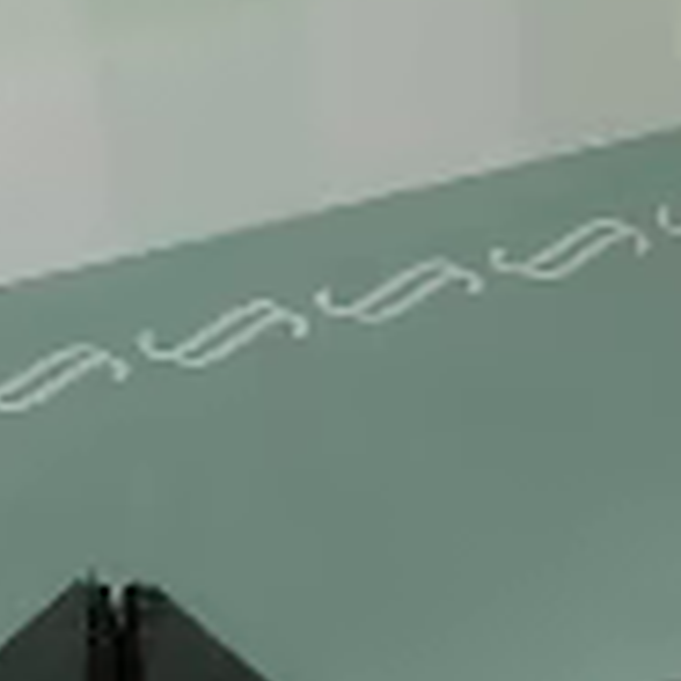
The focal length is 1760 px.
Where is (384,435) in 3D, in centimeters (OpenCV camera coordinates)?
(0.8, 1.8, 33.9)

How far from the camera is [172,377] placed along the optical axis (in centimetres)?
32.2

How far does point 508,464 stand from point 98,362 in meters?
0.086

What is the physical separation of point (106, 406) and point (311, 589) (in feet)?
0.184

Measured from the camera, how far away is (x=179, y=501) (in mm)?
327

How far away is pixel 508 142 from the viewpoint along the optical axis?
0.336m

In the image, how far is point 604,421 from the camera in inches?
13.99

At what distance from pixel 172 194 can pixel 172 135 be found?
0.034ft

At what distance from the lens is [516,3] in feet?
1.083

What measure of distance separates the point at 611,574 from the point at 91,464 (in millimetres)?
112

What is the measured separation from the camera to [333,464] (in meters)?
0.337

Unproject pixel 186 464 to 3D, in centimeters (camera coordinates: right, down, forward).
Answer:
(-2.9, 2.3, 32.7)

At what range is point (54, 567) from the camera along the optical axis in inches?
12.65

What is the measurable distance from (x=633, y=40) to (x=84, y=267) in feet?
0.370

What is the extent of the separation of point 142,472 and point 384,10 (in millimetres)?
95

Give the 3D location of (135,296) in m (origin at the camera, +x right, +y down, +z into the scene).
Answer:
(-0.037, -0.008, 0.316)

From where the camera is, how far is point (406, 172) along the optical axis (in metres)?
0.330

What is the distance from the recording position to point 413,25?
1.063ft
